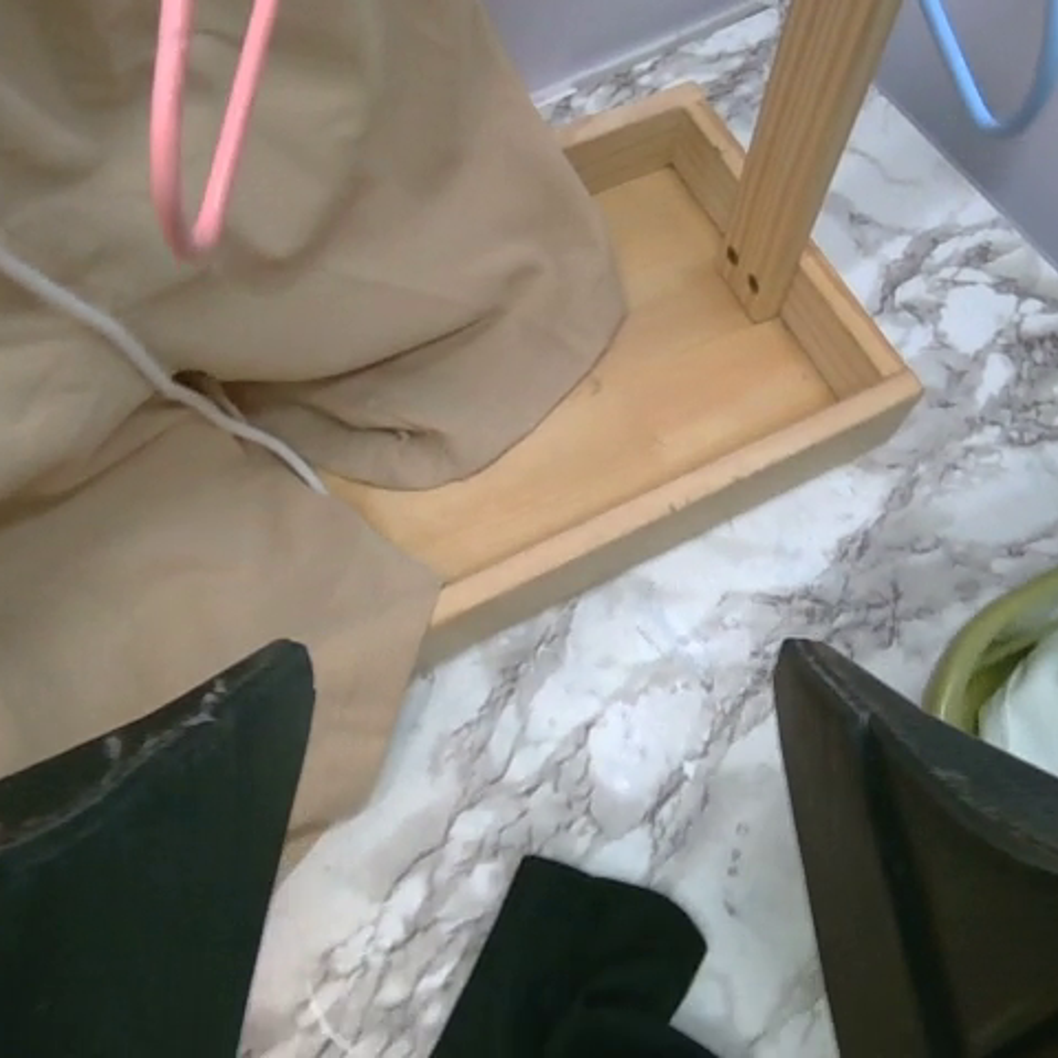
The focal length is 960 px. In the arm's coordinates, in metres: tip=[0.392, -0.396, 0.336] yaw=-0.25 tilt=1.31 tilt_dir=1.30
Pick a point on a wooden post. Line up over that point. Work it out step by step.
Wooden post: at (770, 208)
Going straight down, the gripper lands at: (514, 872)
Offset right in the image: about 0.121 m
Offset up in the image: about 0.316 m
Image right, in the arm's axes = (cos(yaw), sin(yaw)) = (cos(-0.25), sin(-0.25)) = (0.969, -0.247)
Image up, in the arm's axes = (-sin(yaw), cos(yaw)) = (0.247, 0.969)
Move = offset right * image right + offset up * image up = 0.121 * (0.969, -0.247) + 0.316 * (0.247, 0.969) = (0.195, 0.276) m
New position = tip + move = (0.392, -0.396) + (0.195, 0.276) = (0.587, -0.120) m
Distance to move = sqrt(0.195^2 + 0.276^2) = 0.338 m
Lined up before moving (within 0.02 m)? 0.338 >= 0.02, so no
